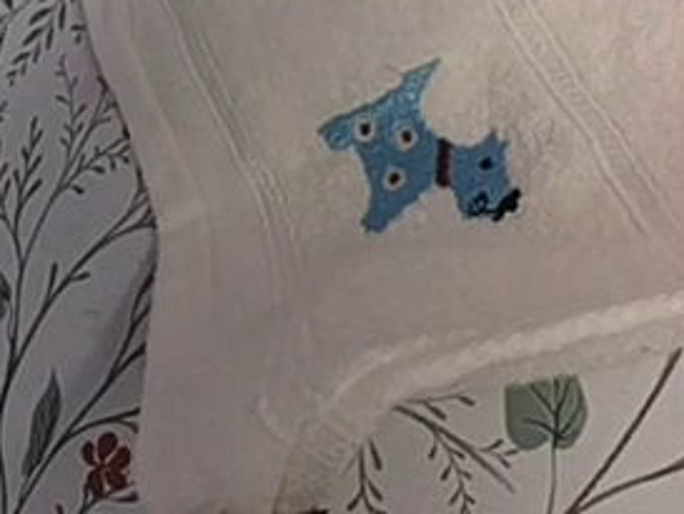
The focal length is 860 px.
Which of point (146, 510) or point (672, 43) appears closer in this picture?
point (672, 43)

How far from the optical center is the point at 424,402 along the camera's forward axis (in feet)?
0.589

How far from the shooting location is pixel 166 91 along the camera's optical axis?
0.212 m

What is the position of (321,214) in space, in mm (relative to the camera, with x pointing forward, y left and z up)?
(189, 4, 9)

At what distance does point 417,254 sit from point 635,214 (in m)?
0.046

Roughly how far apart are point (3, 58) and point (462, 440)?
171 mm

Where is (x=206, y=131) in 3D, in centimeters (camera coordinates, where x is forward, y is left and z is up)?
(20.5, 3.3, 3.0)

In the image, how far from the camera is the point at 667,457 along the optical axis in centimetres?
16.1

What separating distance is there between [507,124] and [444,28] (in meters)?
0.027

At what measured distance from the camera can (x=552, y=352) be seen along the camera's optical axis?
16.9cm

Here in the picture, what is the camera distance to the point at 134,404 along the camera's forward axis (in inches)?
8.06

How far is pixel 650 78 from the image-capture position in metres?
0.167

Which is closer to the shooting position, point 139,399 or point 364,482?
point 364,482

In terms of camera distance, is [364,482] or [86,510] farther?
[86,510]

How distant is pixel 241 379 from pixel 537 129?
0.270ft

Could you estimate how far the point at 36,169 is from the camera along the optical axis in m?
0.226

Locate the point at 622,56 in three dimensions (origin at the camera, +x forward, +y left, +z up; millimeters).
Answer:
(169, -59, 40)

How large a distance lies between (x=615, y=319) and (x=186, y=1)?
133 millimetres

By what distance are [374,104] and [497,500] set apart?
0.090m

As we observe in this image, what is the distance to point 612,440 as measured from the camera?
16.5cm

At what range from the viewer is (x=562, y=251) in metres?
0.170
